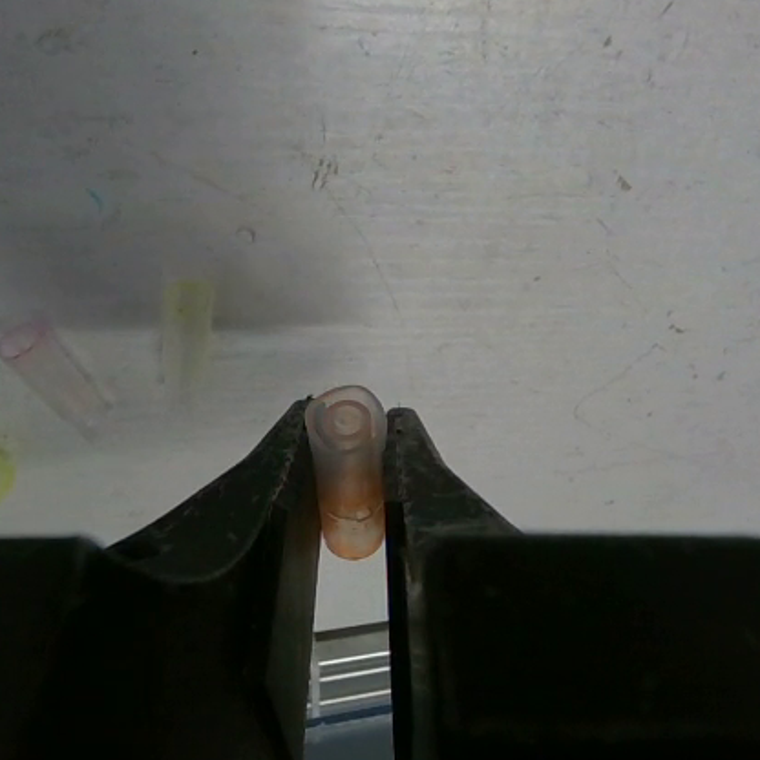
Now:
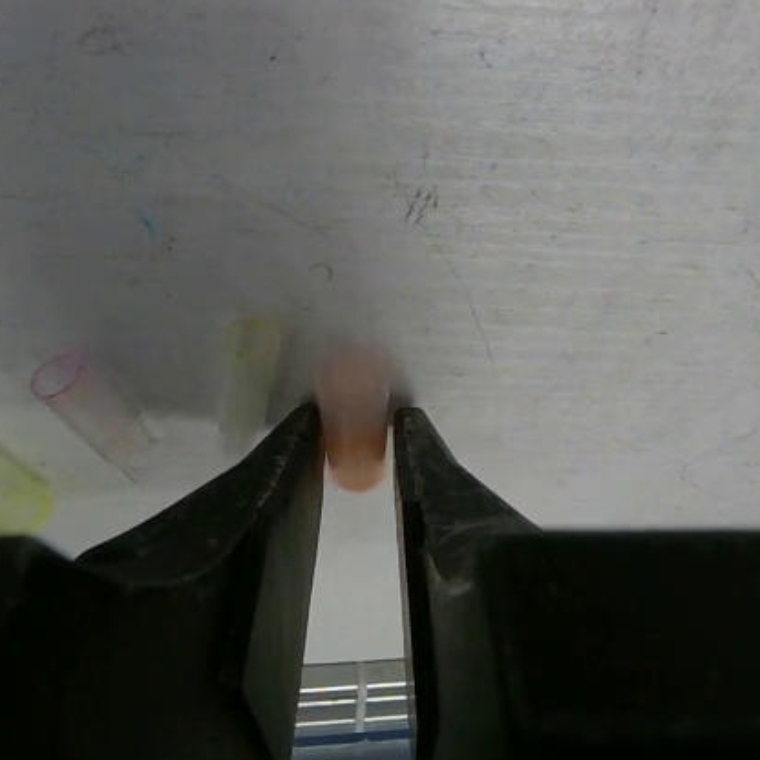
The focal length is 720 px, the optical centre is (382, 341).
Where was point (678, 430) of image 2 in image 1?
[565, 370]
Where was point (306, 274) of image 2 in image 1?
[233, 238]
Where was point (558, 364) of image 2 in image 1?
[454, 312]
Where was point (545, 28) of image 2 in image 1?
[407, 22]
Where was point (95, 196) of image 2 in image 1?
[51, 174]
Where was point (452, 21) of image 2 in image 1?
[334, 18]
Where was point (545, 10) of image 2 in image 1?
[405, 8]
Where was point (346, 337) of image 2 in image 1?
[271, 294]
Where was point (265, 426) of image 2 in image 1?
[206, 385]
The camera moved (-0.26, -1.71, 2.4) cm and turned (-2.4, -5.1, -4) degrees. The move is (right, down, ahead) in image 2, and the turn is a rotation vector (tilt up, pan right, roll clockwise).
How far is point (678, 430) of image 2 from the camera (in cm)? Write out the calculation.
In image 1: (565, 370)
Lens distortion: small
Corrected for the turn = (565, 370) rotated by (2.4, 5.1, 4) degrees = (633, 356)
Disparity in y = 356 - 430 = -74 px
Pixels from centre = 356 - 341 = 15 px
Depth = (focal length * move down - pixels from centre * move ahead) / disparity = (720 * (-1.71) - 15 * 2.4) / (-74) = (-1231.2 - 36) / (-74) = -1267.2 / (-74) = 17.1 cm
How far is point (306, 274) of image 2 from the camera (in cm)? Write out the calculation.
In image 1: (233, 238)
Lens distortion: small
Corrected for the turn = (233, 238) rotated by (2.4, 5.1, 4) degrees = (306, 201)
Disparity in y = 201 - 274 = -73 px
Pixels from centre = 201 - 341 = -140 px
Depth = (focal length * move down - pixels from centre * move ahead) / disparity = (720 * (-1.71) - (-140) * 2.4) / (-73) = (-1231.2 - (-336)) / (-73) = -895.2 / (-73) = 12.3 cm
